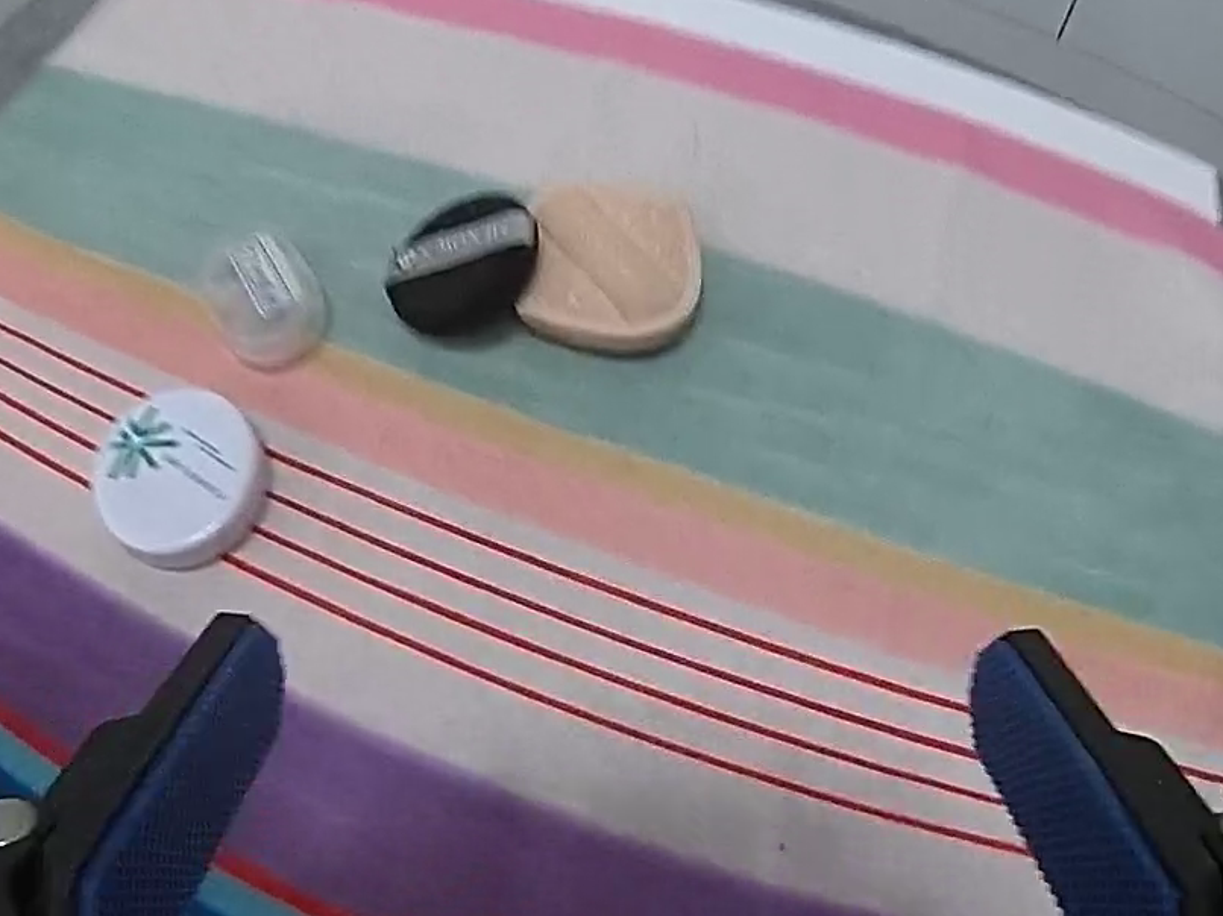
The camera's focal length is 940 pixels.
What gripper opening do I need for the black round puff at (460, 261), in inches? Number only.

2.1

Depth reading at the black round puff at (460, 261), in inches? Number only.

11.5

From where this photo was taken, how far away is the beige puff at (618, 267), in inches? Number only.

11.8

